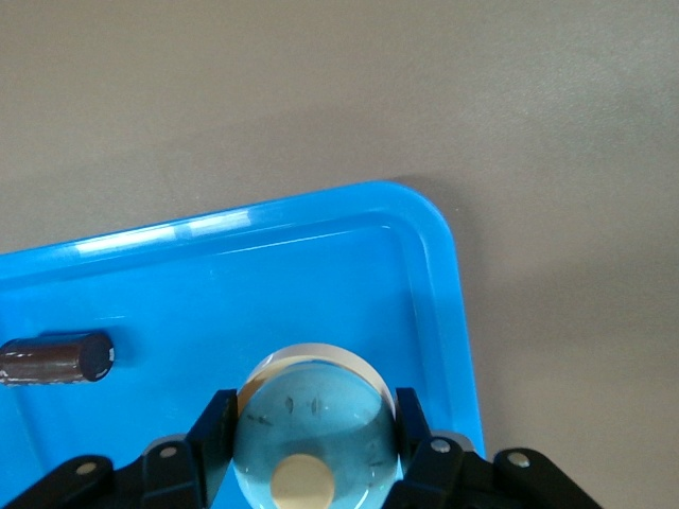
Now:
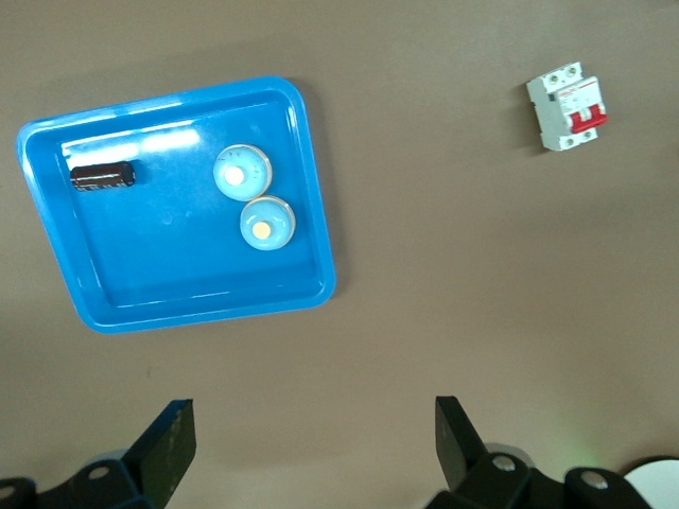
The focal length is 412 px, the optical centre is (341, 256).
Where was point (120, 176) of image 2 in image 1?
[78, 367]
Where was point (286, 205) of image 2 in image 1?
hidden
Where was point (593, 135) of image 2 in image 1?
out of view
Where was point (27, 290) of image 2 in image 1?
out of view
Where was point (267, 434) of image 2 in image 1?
out of view
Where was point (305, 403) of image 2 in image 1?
out of view
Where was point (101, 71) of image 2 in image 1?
[58, 173]
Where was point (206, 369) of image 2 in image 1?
out of view
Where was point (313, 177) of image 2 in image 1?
[464, 390]
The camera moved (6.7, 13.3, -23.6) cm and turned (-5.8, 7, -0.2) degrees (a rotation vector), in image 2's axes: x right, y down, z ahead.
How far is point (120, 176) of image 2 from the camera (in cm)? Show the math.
Same point in image 1: (78, 367)
Lens distortion: small
With the camera's turn undone = (78, 367) rotated by (5.8, -7, 0.2) degrees = (8, 330)
Shift in y = 330 - 176 = 154 px
Pixels from centre = 330 - 256 = 74 px
Depth = (focal length * move down - pixels from centre * move ahead) / shift = (412 * 13.3 - 74 * (-23.6)) / 154 = (5479.6 - (-1746.4)) / 154 = 7226 / 154 = 46.9 cm
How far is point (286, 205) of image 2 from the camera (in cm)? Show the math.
Same point in image 1: hidden, so can't triangulate
Depth by eye ≈ 48.3 cm
